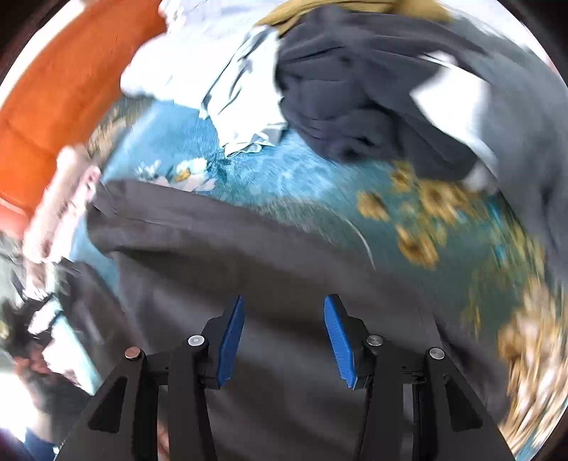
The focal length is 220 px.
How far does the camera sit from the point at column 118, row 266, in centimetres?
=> Looks like 23.0 cm.
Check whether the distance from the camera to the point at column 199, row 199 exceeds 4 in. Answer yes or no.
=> yes
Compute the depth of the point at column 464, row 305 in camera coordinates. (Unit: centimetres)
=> I'd say 13.9 cm.
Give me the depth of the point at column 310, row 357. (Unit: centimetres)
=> Its depth is about 16.0 cm.
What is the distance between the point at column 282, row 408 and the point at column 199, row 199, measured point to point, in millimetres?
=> It's about 226 mm.
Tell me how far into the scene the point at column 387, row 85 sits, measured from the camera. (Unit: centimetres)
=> About 13.4 cm from the camera.
